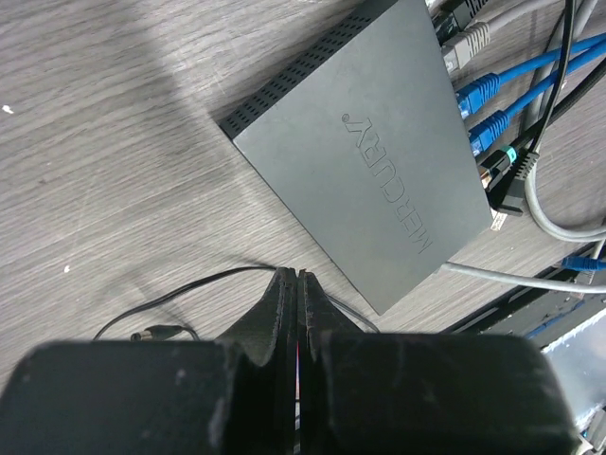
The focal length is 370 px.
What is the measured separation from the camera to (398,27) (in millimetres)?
154

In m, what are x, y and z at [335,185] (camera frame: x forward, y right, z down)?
(0.181, 0.015, -0.021)

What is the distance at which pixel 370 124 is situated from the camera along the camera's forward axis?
0.565 feet

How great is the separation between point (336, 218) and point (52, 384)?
0.166 meters

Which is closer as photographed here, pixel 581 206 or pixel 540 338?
pixel 581 206

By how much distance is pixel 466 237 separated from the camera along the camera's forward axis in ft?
0.798

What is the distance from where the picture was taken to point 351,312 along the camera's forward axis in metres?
0.268

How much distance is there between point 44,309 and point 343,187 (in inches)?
6.15

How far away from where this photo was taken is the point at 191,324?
0.218 metres

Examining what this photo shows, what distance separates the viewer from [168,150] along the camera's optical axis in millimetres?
165

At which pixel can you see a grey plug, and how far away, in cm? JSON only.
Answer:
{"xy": [464, 43], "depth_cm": 18.0}

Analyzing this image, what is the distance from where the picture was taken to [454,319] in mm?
340

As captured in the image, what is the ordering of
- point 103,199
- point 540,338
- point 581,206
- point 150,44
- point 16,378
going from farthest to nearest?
1. point 540,338
2. point 581,206
3. point 103,199
4. point 150,44
5. point 16,378

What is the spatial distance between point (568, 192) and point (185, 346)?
369 millimetres

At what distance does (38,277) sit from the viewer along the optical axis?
0.168 meters

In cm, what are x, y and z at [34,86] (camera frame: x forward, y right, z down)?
(13.4, -9.9, -5.2)

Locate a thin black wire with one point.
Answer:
[189, 284]

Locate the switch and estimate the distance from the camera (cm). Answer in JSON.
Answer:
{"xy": [379, 161], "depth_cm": 18.5}

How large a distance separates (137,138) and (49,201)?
0.148 feet

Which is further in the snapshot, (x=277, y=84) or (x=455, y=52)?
(x=455, y=52)
